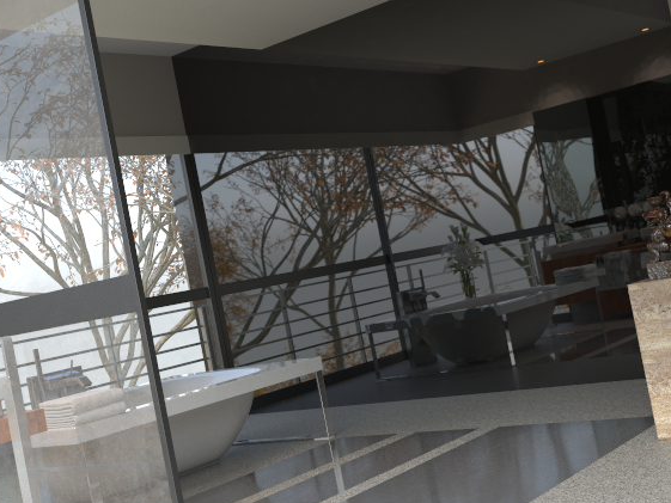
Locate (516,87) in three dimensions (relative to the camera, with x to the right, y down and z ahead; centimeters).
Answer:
(116, -106, 690)

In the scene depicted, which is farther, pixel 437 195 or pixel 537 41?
pixel 437 195

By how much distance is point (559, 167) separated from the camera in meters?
6.78

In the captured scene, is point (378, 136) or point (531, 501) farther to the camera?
point (378, 136)

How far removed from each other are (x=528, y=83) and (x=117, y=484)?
596 cm

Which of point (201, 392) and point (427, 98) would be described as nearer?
point (201, 392)

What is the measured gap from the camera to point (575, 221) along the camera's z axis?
674cm

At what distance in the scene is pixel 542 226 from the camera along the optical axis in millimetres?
6883

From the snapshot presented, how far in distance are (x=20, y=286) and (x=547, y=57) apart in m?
3.78

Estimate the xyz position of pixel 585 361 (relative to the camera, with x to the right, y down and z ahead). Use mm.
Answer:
(1583, 698, 6799)

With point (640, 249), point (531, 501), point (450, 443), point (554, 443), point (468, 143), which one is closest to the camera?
point (531, 501)

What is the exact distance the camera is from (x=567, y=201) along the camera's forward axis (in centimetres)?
677

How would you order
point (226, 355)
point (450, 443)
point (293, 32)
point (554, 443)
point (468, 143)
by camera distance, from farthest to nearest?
point (226, 355), point (293, 32), point (468, 143), point (450, 443), point (554, 443)

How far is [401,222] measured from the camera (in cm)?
751

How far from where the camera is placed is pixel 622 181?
6543 mm

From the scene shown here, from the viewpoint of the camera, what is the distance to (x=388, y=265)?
7.62 metres

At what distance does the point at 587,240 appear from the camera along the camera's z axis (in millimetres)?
6712

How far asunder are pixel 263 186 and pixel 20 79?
398 centimetres

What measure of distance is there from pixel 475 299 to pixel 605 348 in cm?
94

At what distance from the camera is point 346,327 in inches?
311

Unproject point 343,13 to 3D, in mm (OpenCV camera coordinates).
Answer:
(58, -1682, 7513)

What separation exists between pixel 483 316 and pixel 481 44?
5.91 feet

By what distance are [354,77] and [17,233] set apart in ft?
11.8
